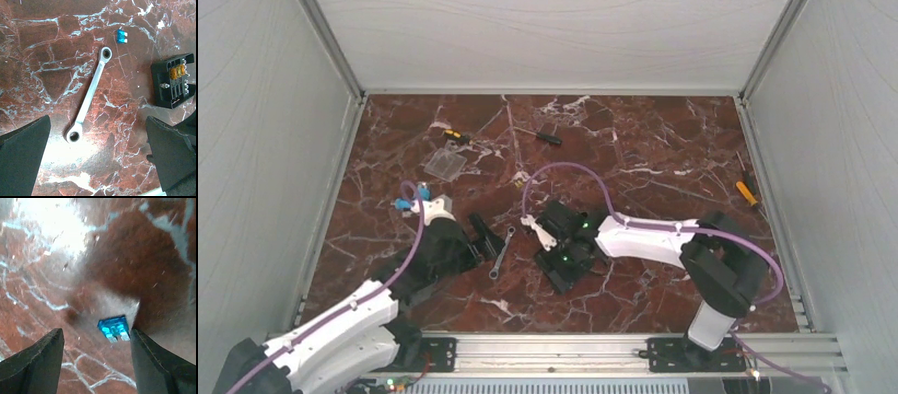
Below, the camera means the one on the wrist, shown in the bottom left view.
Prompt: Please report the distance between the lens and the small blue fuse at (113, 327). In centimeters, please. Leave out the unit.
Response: 14.5

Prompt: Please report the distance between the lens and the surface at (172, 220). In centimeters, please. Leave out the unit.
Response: 10.8

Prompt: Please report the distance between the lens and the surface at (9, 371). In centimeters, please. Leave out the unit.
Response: 7.5

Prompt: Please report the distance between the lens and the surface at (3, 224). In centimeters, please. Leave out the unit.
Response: 12.8

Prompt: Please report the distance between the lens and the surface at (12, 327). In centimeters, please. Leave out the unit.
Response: 17.2

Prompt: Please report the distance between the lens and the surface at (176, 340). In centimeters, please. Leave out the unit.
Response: 14.4

